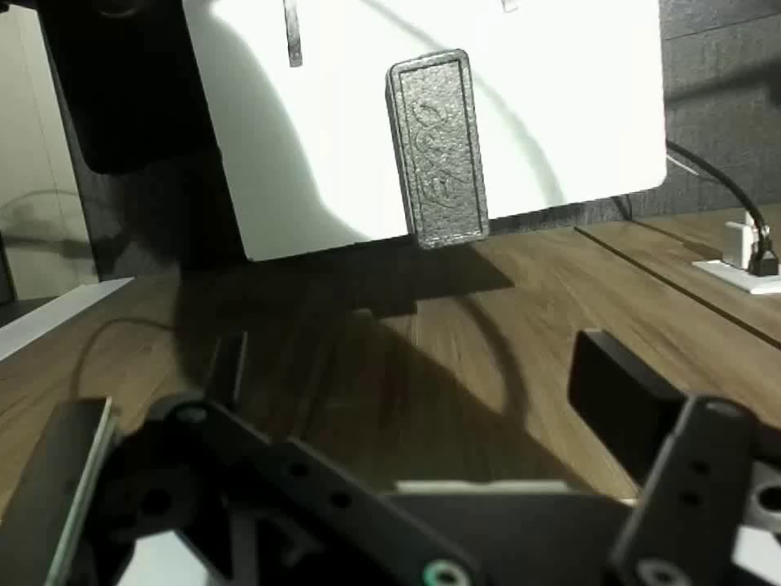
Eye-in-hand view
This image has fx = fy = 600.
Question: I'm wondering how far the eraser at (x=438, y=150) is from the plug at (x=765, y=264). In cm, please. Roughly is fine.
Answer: approx 53cm

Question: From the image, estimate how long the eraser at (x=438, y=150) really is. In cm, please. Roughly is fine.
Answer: Maybe 13cm.

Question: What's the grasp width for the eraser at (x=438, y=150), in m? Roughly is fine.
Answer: Something like 0.06m.

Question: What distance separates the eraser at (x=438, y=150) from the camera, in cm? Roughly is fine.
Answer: It's about 42cm away.

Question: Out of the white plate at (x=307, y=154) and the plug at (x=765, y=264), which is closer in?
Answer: The white plate is the nearer one.

